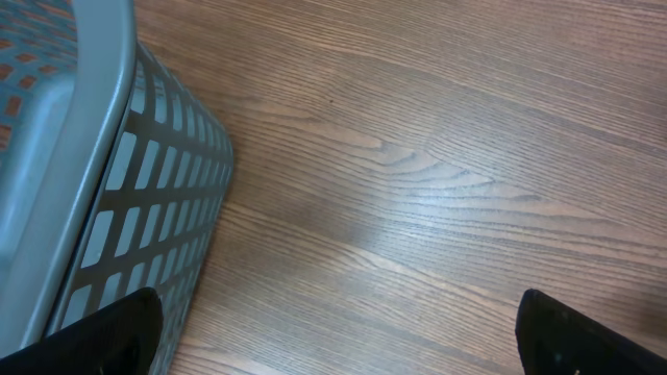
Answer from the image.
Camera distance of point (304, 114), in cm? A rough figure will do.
39

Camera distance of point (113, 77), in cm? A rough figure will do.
13

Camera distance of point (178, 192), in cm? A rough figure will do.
23

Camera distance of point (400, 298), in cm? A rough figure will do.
38

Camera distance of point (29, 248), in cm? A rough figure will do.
13

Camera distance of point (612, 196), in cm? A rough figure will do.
37

